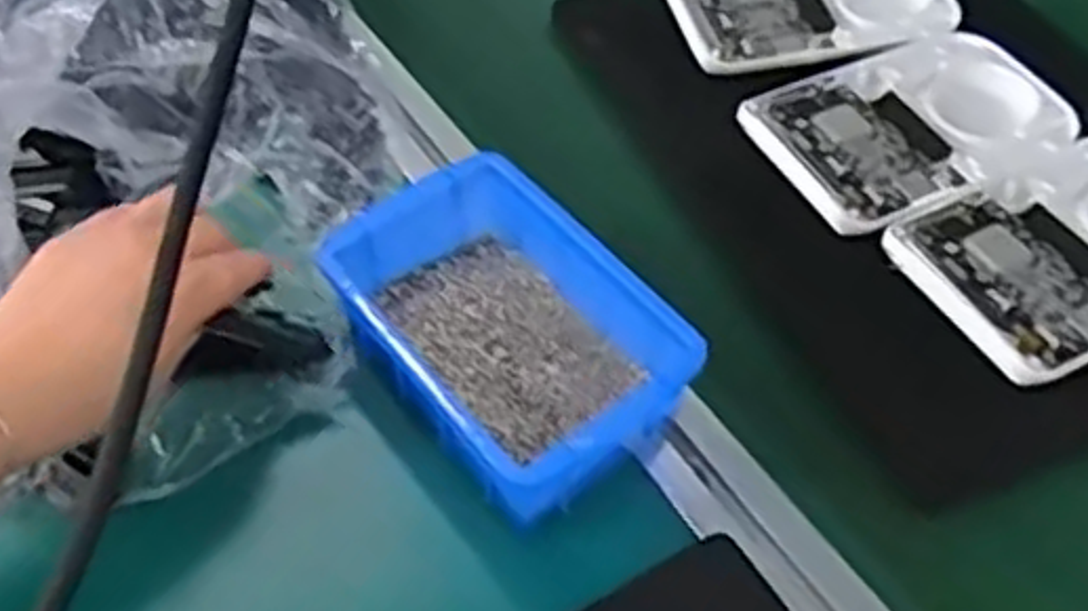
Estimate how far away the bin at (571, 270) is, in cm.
50.7
